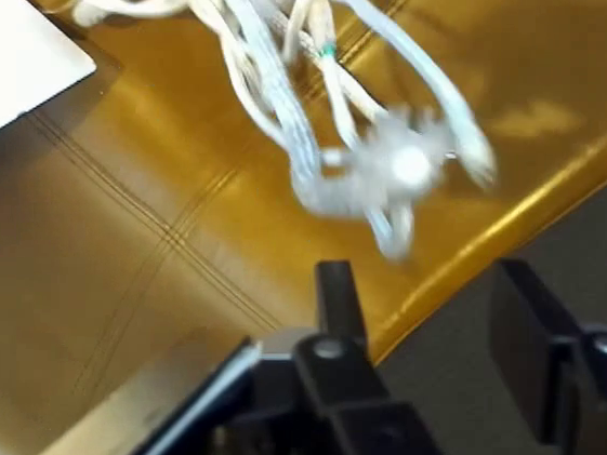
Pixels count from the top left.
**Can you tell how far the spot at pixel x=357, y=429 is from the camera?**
Around 4.0 in

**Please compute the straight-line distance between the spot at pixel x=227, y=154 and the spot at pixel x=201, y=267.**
Around 3.6 in

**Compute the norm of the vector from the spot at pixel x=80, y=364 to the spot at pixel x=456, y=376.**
Around 45.7 in

